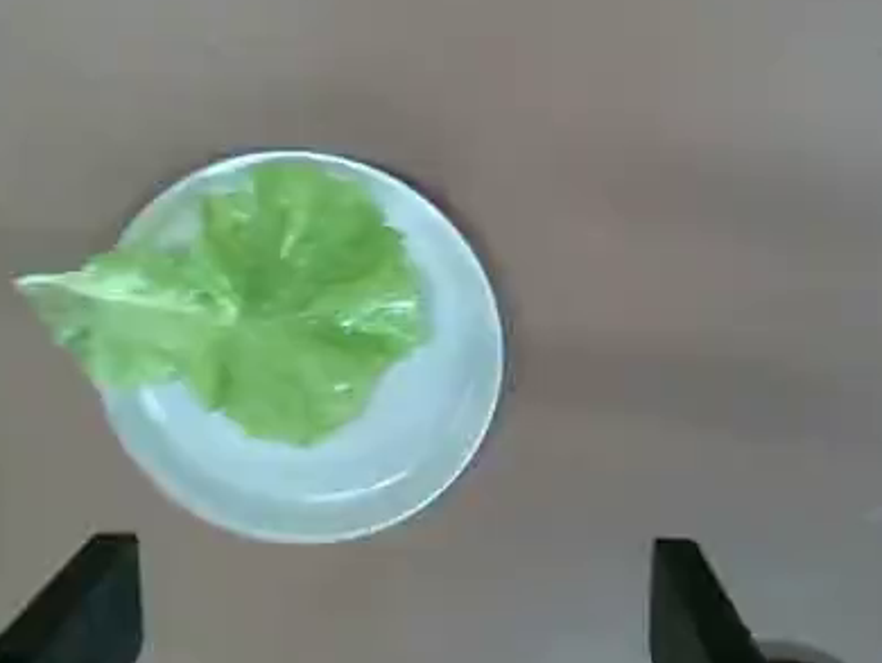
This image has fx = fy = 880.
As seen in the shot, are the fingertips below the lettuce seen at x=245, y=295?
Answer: Yes.
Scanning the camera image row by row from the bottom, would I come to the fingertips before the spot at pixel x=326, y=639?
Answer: No.
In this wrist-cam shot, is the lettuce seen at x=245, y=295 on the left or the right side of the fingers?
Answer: That's left.
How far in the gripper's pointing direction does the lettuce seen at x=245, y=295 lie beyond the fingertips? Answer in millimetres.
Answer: 242 mm or so.
